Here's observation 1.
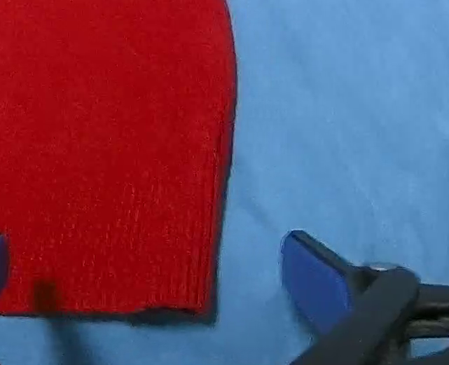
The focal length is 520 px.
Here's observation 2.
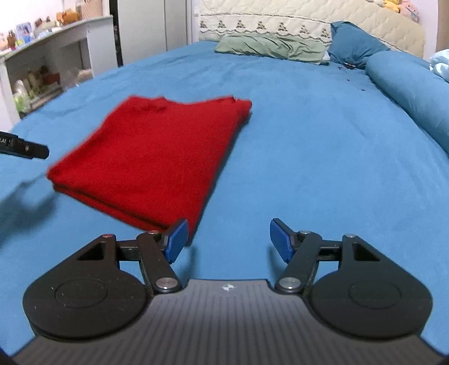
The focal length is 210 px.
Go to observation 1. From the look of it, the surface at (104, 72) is 22.7 cm from the camera.
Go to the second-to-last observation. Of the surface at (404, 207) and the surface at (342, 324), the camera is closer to the surface at (342, 324).
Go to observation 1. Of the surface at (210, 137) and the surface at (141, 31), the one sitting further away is the surface at (141, 31).
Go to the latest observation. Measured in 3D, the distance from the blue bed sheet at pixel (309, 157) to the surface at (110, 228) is 27.1 cm.
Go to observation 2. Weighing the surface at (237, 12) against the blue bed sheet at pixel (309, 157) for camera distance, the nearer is the blue bed sheet at pixel (309, 157).
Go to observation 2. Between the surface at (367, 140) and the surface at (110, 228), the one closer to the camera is the surface at (110, 228).
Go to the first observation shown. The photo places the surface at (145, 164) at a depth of 20.2 cm.
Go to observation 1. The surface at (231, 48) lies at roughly 23.2 cm from the camera.
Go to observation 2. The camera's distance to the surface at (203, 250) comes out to 17.5 cm.
